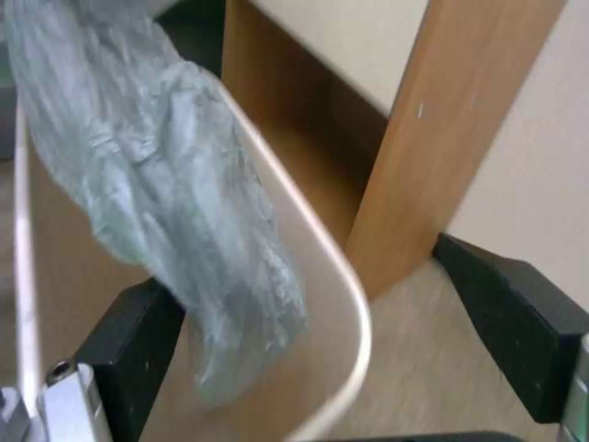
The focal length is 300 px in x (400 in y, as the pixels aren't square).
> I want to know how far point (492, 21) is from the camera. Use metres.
0.333 m
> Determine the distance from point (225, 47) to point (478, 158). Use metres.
0.485 m
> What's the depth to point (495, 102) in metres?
0.447 m
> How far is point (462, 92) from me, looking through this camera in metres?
0.369 m
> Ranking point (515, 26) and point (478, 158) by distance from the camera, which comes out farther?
point (478, 158)
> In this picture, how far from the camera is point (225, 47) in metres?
0.561 m
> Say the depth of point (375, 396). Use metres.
0.438 m
